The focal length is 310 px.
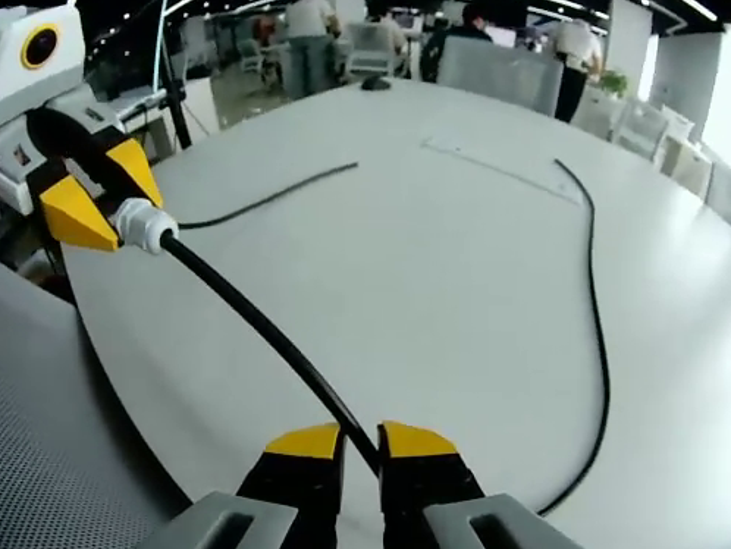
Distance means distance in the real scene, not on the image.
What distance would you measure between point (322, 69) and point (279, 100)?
0.756 m

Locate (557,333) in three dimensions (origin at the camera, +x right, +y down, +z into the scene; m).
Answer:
(0.177, 0.054, 0.244)

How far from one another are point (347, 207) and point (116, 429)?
34.9cm

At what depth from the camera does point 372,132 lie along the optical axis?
0.568 m

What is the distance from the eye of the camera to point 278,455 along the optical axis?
0.074 m

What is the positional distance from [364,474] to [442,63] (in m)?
1.217

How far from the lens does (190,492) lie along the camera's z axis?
14.7 cm

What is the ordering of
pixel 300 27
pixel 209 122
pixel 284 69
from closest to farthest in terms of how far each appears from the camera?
pixel 209 122
pixel 300 27
pixel 284 69

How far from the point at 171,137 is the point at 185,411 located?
2065 millimetres

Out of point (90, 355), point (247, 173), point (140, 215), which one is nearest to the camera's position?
point (140, 215)

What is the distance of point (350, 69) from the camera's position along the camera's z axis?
2590mm

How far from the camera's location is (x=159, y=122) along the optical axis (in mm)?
1531

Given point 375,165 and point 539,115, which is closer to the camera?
point 375,165

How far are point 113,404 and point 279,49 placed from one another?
14.188 ft

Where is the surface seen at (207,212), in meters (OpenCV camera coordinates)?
(-0.213, -0.085, 0.377)

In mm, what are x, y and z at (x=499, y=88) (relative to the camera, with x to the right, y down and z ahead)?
(480, -648, 876)

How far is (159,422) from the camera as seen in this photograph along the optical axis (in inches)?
7.13

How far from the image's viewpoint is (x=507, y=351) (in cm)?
23.4

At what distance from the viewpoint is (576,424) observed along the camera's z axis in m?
0.182

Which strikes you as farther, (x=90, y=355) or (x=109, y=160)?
(x=90, y=355)

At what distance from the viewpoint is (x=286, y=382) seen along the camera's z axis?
21.6 centimetres

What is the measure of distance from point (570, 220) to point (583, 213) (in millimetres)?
51

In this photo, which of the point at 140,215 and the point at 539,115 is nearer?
the point at 140,215
